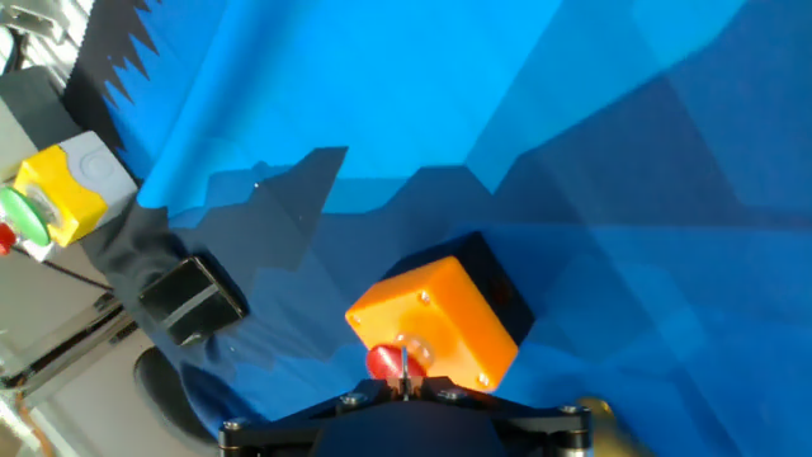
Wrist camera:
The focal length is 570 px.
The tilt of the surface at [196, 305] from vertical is 87°.
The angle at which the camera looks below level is 43°.
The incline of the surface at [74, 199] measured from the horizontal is 89°.
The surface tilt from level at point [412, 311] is 5°.
